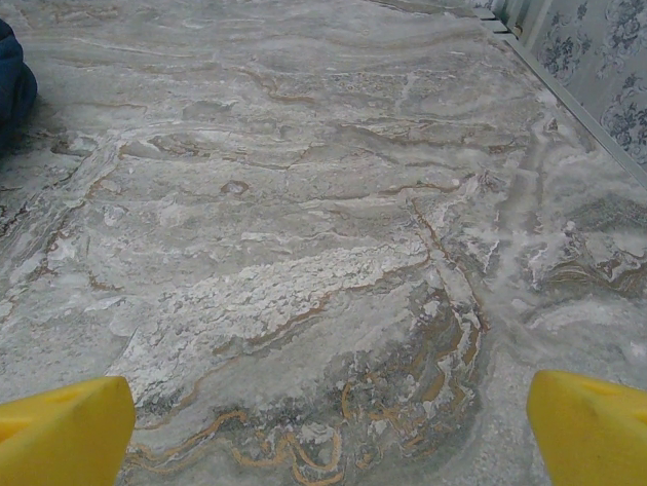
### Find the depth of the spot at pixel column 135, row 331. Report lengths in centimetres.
16.7 cm

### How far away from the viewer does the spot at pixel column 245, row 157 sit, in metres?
0.236 m

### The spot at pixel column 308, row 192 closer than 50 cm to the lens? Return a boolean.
true

